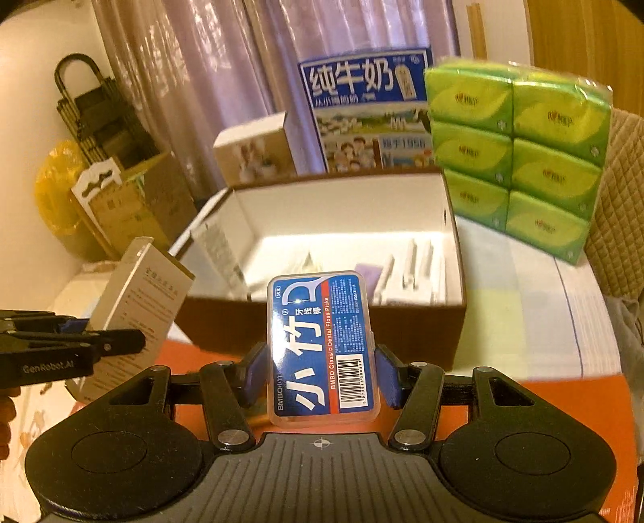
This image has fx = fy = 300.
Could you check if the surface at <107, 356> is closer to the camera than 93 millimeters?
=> No
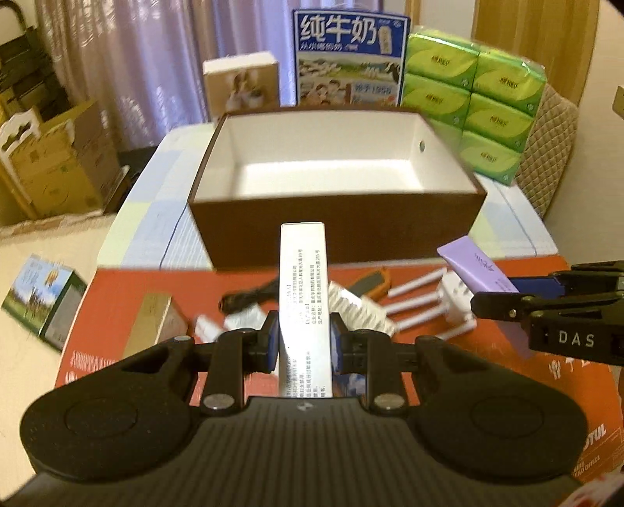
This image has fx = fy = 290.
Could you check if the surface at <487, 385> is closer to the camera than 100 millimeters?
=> Yes
